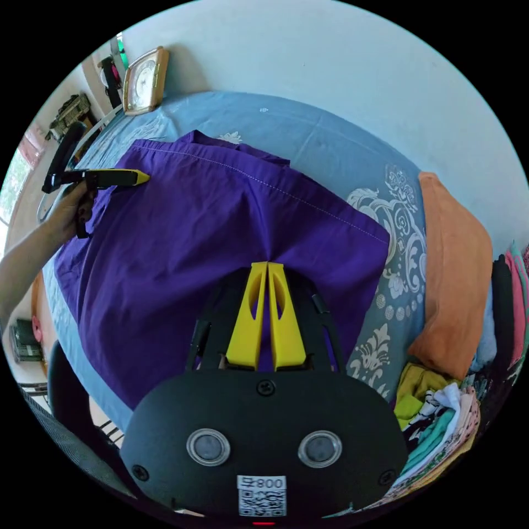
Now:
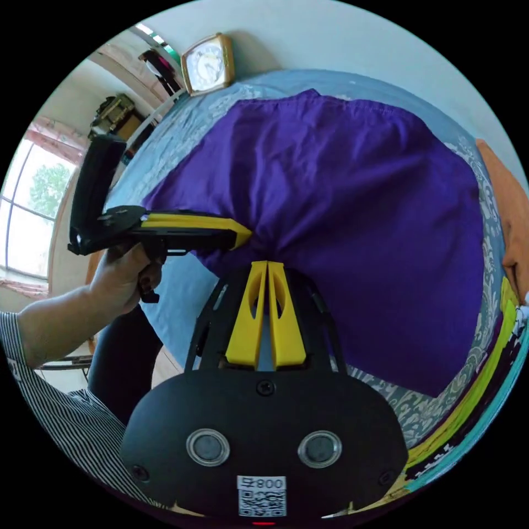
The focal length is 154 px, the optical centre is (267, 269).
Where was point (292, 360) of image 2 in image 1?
on the gripper
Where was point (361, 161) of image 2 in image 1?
[180, 264]
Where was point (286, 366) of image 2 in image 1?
on the gripper
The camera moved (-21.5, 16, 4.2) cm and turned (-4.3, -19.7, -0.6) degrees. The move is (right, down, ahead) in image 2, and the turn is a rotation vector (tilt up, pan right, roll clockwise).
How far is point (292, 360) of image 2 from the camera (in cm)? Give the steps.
In image 1: it moves with the camera, so can't triangulate
Depth ≈ 6.1 cm
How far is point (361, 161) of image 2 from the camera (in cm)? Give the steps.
In image 1: (180, 264)
Lens distortion: too large to triangulate
Depth ≈ 19.9 cm
